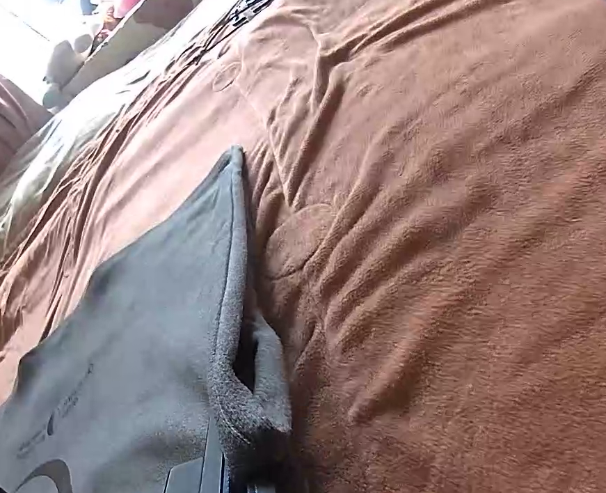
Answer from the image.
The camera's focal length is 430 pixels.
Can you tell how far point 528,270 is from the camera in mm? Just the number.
159
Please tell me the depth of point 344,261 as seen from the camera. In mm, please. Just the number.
227
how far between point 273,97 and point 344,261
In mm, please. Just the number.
271
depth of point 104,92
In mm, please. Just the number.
1173
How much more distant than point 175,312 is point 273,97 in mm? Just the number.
160
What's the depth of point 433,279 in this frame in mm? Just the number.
185
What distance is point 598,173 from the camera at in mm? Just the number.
161
